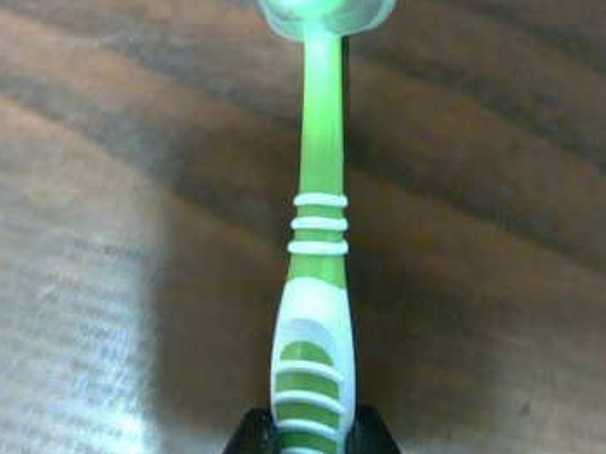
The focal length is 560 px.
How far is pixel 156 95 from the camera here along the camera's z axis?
0.311 feet

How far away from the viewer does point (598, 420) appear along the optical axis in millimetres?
100

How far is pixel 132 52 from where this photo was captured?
3.70 inches

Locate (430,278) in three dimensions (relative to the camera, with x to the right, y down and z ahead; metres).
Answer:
(0.022, 0.009, 0.097)

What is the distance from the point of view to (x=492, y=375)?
0.325ft

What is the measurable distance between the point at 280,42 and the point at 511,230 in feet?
0.164

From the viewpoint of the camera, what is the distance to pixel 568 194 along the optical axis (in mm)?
94

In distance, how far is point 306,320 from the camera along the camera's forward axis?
0.085 meters

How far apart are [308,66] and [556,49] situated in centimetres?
4.1

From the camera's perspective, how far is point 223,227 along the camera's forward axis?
3.82 inches

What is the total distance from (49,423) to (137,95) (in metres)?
0.063

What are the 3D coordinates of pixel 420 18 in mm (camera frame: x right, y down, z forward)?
(19, -34, 91)

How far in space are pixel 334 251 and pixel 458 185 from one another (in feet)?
0.083

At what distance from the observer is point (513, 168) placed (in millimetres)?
94

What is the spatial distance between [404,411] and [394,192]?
0.039 metres

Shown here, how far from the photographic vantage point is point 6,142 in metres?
0.097

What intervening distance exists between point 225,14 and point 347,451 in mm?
72

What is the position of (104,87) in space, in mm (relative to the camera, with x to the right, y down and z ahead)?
(-34, -24, 95)
